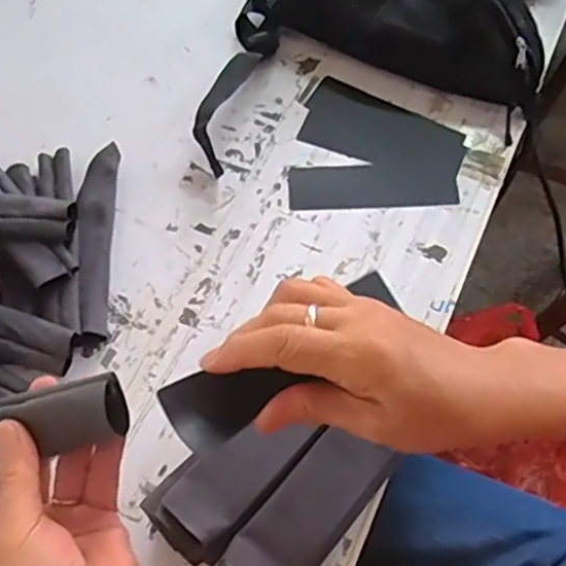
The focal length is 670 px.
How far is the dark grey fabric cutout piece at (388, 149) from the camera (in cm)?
61.2
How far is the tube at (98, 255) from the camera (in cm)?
57.0
